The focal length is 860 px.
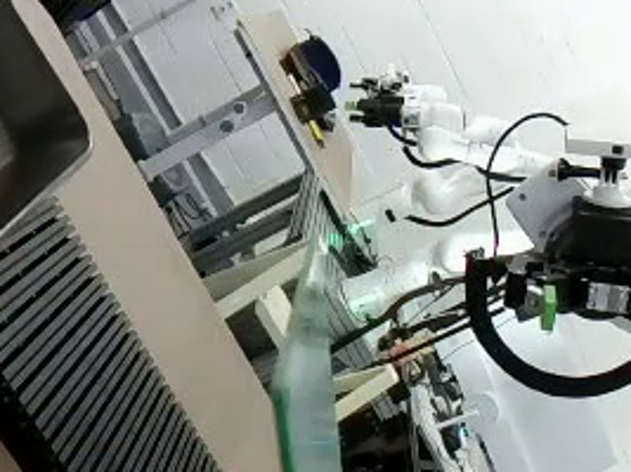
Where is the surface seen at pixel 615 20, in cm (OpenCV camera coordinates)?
(142.6, -107.6, 389.1)

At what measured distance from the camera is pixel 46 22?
789 millimetres

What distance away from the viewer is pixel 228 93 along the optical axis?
12.180 ft

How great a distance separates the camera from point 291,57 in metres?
2.546

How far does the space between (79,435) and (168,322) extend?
25.7cm

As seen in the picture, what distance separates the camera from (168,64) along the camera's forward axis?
12.032 ft

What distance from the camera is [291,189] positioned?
315.3cm

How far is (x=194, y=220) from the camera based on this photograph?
338.9 cm

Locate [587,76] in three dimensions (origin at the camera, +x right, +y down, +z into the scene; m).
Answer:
(1.303, -0.801, 3.987)

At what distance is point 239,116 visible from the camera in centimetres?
233.5

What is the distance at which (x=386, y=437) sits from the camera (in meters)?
2.705

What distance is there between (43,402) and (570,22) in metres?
3.884

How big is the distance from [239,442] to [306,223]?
1713 millimetres

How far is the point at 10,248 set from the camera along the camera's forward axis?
1.610 ft

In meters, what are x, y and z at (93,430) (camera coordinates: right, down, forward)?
(-0.130, 0.112, 0.480)

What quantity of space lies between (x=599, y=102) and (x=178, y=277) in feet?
11.939

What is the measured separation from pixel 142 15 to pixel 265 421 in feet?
10.051

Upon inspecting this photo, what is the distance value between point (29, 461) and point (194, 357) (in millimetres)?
310
